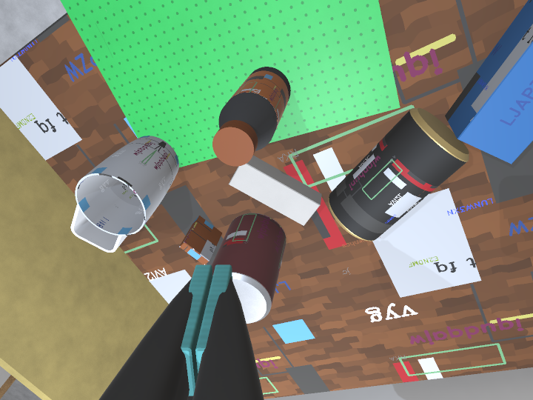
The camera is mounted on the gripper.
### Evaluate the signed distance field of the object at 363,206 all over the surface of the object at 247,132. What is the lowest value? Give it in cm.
8.8 cm

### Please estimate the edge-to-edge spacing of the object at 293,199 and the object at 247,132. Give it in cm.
5.0 cm

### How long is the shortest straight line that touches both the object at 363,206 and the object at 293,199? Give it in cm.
1.4 cm

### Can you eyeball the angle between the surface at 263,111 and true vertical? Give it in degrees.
19 degrees

